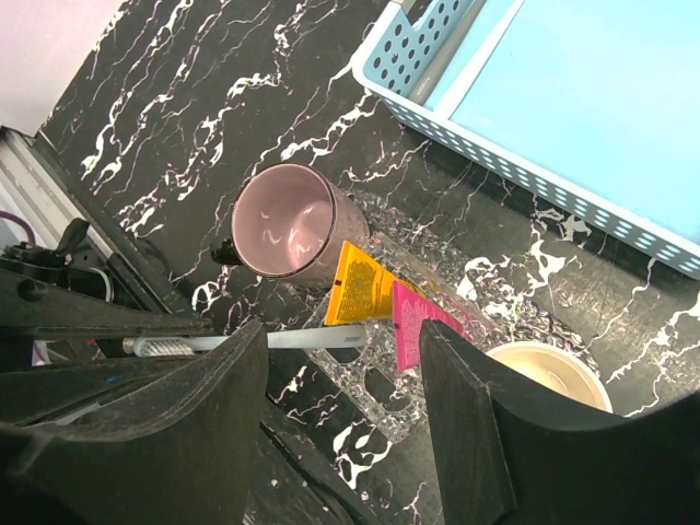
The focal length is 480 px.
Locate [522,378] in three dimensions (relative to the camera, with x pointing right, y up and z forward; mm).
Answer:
(34, -23, 94)

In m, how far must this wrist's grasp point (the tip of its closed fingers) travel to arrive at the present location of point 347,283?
0.111

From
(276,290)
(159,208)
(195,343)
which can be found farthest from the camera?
(159,208)

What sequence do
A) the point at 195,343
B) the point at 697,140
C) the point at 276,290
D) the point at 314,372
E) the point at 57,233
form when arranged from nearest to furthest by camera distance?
the point at 195,343
the point at 697,140
the point at 314,372
the point at 276,290
the point at 57,233

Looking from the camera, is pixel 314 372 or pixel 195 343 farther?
pixel 314 372

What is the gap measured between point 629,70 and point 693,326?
195mm

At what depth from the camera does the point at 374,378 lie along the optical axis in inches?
15.57

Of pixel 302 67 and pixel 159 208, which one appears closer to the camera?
pixel 302 67

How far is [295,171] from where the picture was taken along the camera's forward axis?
361mm

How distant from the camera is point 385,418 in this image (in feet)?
1.250

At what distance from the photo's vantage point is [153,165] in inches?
21.20

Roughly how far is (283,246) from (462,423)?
1.123 ft

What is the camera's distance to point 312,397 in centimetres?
41.6

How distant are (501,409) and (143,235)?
1.707 ft

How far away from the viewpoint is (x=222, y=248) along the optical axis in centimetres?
38.6

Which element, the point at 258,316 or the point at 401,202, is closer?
the point at 401,202

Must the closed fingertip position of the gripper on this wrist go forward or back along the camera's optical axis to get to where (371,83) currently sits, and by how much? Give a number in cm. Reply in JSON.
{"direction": "forward", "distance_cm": 20.0}

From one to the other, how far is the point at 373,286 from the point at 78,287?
13.87 inches

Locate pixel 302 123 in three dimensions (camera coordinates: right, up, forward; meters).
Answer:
(-0.047, 0.138, 0.469)

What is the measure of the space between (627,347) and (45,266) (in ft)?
1.609

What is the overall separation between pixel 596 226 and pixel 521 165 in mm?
93

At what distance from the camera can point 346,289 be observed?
261 mm

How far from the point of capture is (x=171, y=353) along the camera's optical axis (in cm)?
20.4

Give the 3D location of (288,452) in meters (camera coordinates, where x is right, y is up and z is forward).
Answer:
(-0.055, -0.169, 0.419)

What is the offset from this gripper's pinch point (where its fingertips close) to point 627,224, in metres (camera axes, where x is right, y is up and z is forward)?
(0.180, 0.043, 0.145)

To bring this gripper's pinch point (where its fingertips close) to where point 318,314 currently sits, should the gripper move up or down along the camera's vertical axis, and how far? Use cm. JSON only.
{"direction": "down", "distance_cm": 2.8}

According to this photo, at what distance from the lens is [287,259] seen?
1.381 ft
